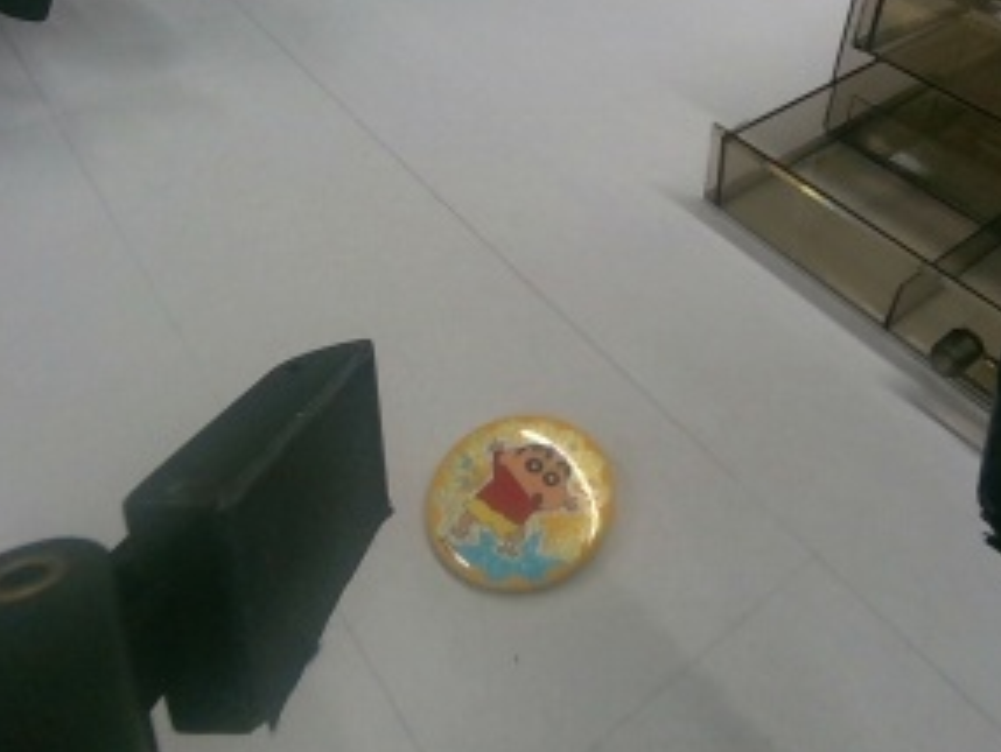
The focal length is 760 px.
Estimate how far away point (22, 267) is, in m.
0.234
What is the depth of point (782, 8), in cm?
36.8
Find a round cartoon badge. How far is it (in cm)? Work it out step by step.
Position in the image: (519, 487)
Edge pixels: (428, 503), (610, 503)
Apparent size = 610 - 428 = 182 px
Real size ≈ 4.2 cm
Distance from the camera = focal length * real size / apparent size = 760 * 4.2 / 182 = 17.5 cm
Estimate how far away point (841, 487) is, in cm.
18.8
